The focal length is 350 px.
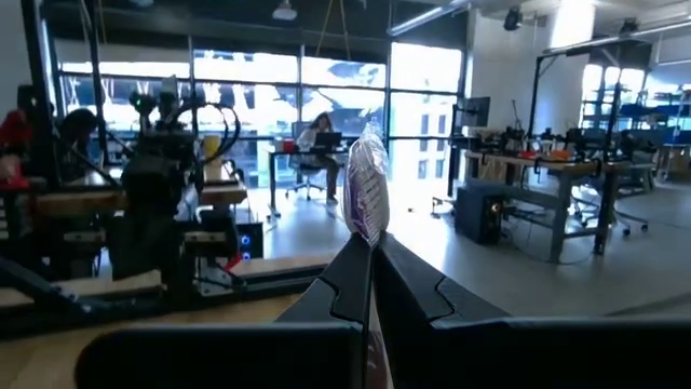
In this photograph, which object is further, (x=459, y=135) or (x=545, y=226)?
(x=459, y=135)

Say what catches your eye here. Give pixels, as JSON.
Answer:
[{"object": "clear wrapper", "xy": [368, 197]}]

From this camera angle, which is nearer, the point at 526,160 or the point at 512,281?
the point at 512,281

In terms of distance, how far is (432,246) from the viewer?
311.0 cm

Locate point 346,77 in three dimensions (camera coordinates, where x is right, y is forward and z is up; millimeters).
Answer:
(33, 4609, 1489)

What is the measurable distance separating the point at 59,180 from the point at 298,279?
139.7 cm

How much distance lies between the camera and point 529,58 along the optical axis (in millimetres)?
5104

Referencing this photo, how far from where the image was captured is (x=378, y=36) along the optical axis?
4651 mm

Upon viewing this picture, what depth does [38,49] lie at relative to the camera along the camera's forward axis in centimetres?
141.4

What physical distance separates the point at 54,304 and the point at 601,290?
294.4 cm

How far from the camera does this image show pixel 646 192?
3559 mm

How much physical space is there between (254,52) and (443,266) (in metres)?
3.23

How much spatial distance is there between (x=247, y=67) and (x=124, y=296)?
4027mm

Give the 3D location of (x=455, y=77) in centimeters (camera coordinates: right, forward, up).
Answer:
(162.6, 510.4, 165.4)

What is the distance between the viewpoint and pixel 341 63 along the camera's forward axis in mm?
4549

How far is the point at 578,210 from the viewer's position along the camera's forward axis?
3.45m

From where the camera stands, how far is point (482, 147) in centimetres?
382.4

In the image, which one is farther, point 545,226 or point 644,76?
point 644,76
